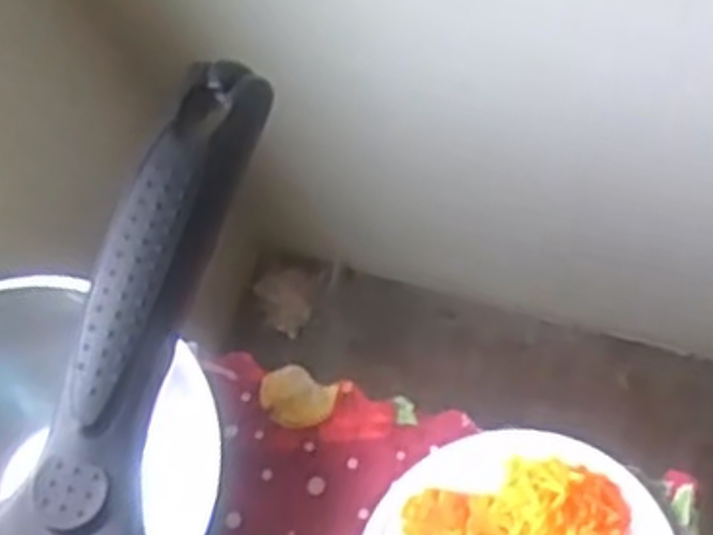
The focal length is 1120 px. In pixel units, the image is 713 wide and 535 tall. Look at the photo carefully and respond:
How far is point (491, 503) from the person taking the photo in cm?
71.7

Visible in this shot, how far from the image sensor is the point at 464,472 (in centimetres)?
72.2

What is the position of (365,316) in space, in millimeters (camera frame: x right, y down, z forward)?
(13, 66, 1483)

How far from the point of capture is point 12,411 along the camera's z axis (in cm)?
73.0

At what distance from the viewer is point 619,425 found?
1431 millimetres

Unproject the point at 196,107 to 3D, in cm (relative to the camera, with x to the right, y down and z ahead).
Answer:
(-5.1, -5.2, 37.5)

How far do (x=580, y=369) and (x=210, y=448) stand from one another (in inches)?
32.39

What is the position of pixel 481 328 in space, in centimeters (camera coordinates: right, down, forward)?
(16.7, 8.1, 147.5)

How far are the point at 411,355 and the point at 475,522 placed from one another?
76.9cm

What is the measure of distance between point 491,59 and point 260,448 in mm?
354

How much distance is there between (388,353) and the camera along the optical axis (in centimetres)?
148.9

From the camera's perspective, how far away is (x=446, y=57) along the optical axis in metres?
0.905

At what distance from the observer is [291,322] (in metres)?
1.509

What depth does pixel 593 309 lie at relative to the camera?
1351 mm

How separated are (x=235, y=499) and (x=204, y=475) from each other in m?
0.052

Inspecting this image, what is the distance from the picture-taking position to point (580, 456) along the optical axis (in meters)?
0.712
